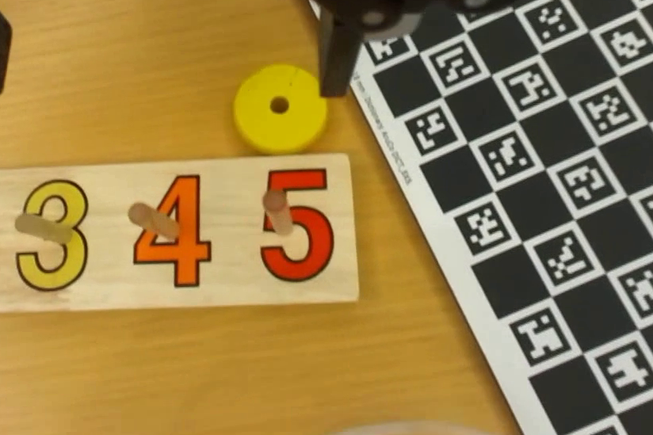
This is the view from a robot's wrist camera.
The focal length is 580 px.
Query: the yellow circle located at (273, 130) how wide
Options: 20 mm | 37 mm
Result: 37 mm
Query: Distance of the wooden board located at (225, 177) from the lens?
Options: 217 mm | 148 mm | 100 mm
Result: 217 mm
